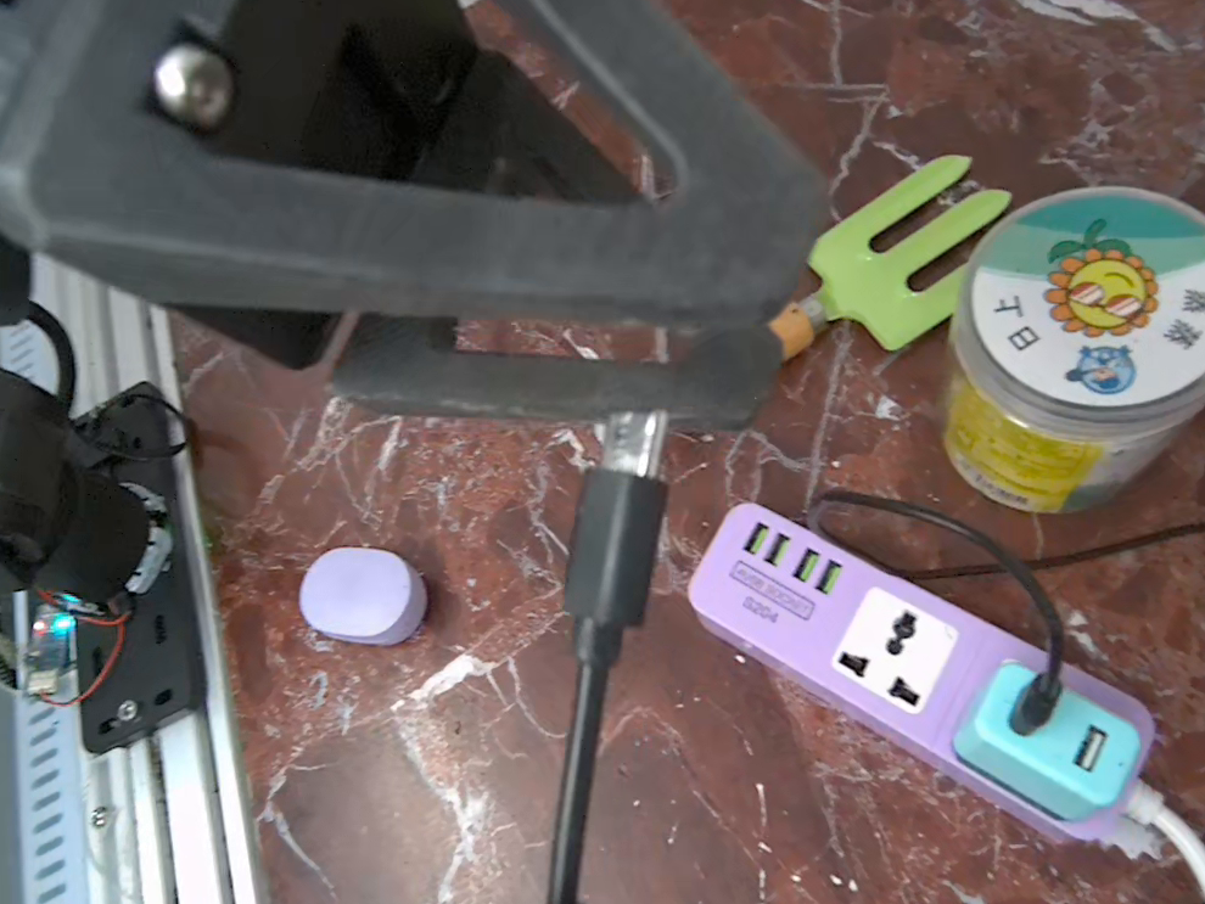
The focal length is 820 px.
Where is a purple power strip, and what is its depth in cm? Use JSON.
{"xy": [764, 594], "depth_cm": 32.6}
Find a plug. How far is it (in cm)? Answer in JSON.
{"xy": [1074, 762], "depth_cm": 23.8}
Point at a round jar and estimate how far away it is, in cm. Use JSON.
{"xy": [1105, 315], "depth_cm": 26.7}
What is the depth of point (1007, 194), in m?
0.381
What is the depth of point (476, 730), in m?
0.376
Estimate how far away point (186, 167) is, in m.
0.082
